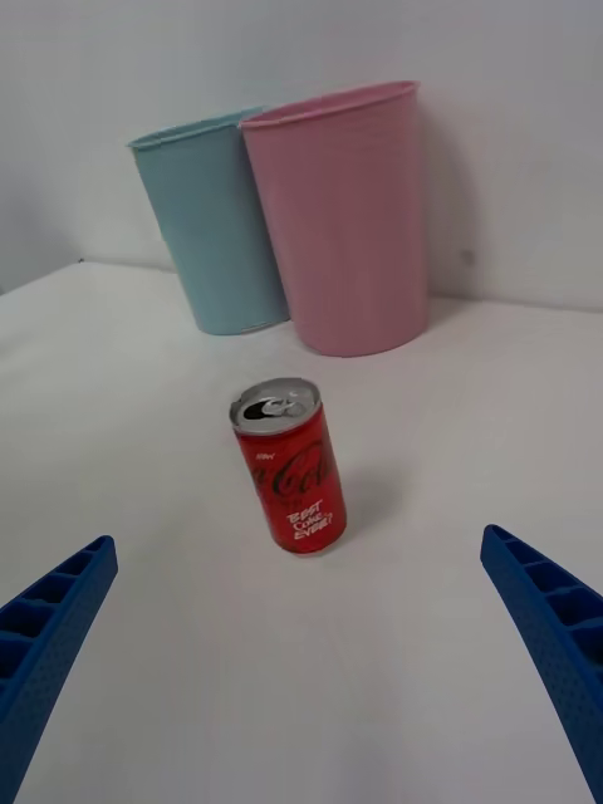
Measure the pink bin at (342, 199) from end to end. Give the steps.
Real size ~ 26.3 cm
Edge pixels: (326, 95), (390, 349)
Size in the image = sqrt((390 - 326)**2 + (349 - 95)**2) = 262 px
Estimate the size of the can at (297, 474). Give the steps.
Real size ~ 10.8 cm
Edge pixels: (266, 380), (322, 547)
Size in the image = sqrt((322 - 266)**2 + (547 - 380)**2) = 176 px
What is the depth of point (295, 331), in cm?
54.2
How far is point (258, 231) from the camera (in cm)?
53.0
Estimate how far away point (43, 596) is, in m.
0.116
